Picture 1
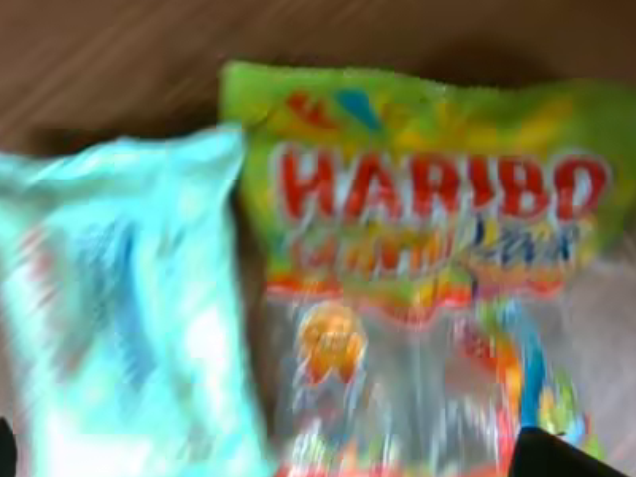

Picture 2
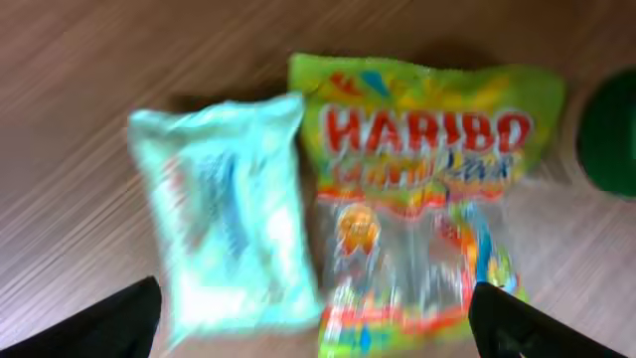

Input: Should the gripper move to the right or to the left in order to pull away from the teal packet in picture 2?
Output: Right.
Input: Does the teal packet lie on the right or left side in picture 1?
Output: Left.
